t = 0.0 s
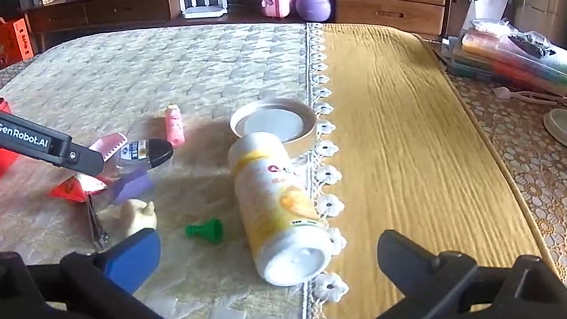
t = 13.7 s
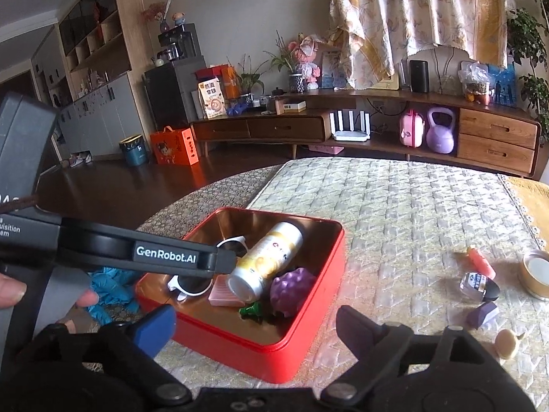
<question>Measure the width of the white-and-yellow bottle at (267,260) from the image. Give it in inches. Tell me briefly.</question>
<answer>About 1.5 inches across.</answer>
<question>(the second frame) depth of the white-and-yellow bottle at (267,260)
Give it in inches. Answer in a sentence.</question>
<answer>The white-and-yellow bottle at (267,260) sits about 12.1 inches away.</answer>
